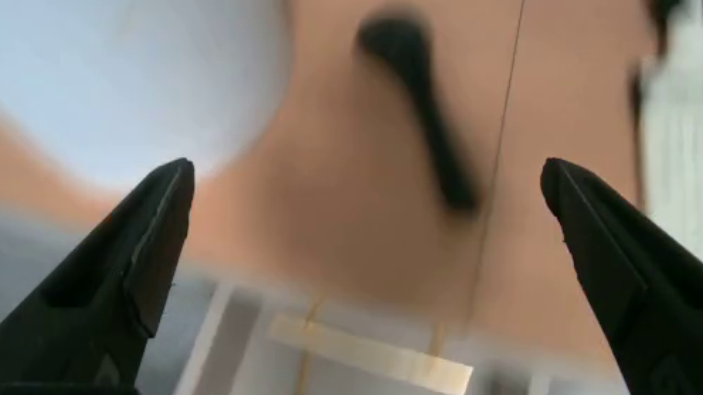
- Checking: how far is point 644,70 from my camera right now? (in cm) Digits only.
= 26.9
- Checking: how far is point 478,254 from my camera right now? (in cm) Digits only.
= 23.1
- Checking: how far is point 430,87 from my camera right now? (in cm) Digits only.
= 26.8
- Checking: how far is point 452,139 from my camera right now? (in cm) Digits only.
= 25.8
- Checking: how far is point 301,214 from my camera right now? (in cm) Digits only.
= 24.3
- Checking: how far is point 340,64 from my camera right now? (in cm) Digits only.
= 28.3
